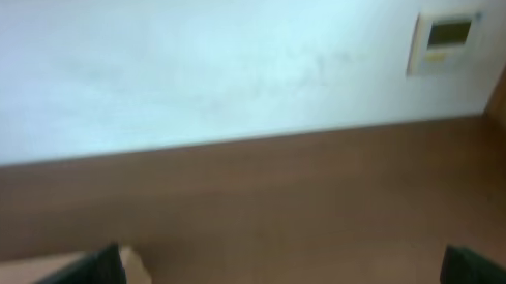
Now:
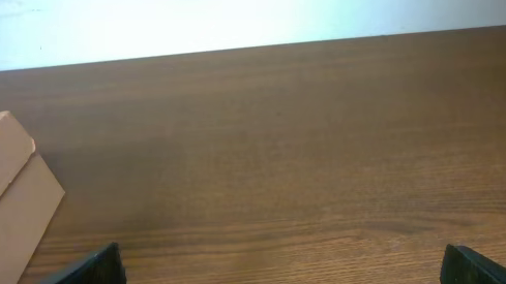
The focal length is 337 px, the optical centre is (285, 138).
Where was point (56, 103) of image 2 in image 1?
[125, 196]
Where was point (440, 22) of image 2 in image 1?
[408, 115]
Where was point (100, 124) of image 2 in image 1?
[162, 218]
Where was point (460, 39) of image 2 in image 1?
[422, 132]
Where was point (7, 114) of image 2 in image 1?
[130, 249]
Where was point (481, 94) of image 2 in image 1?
[427, 195]
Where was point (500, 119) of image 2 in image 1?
[435, 221]
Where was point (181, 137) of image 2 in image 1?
[220, 233]
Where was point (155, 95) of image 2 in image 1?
[196, 189]
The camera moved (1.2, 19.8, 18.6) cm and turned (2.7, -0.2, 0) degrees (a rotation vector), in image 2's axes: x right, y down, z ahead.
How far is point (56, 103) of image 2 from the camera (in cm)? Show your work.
In image 1: (125, 196)
Lens distortion: small
With the camera's turn undone = (125, 196) rotated by (-2.7, 0.2, 0) degrees = (125, 212)
Parallax in y = 212 - 103 = 109 px
Pixels from centre = 212 - 138 = 74 px
Depth = (focal length · move down - pixels from centre · move ahead) / parallax = (337 · 19.8 - 74 · 18.6) / 109 = (6672.6 - 1376.4) / 109 = 5296.2 / 109 = 48.6 cm
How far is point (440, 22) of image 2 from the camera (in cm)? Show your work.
In image 1: (408, 115)
Lens distortion: small
With the camera's turn undone = (408, 115) rotated by (-2.7, 0.2, 0) degrees = (409, 131)
Parallax in y = 131 - 22 = 109 px
Pixels from centre = 131 - 138 = -7 px
Depth = (focal length · move down - pixels from centre · move ahead) / parallax = (337 · 19.8 - (-7) · 18.6) / 109 = (6672.6 - (-130.2)) / 109 = 6802.8 / 109 = 62.4 cm
